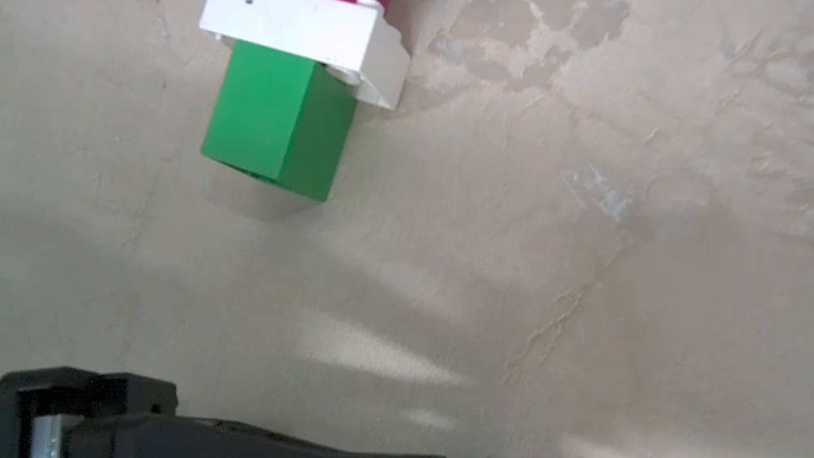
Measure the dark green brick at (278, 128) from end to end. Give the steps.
True span ≈ 4.0 cm
Edges: (262, 180), (301, 57)
Span in the image = √((301 - 262)² + (180 - 57)²) = 129 px
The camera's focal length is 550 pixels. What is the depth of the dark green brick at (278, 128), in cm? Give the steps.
Distance from the camera = focal length · true span / span in the image = 550 · 4.0 / 129 = 17.1 cm
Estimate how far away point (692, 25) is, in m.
0.183
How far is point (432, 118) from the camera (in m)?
0.202
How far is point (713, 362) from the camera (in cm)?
17.4
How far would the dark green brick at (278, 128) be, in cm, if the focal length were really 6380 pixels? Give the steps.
Distance from the camera = focal length · true span / span in the image = 6380 · 4.0 / 129 = 197.8 cm
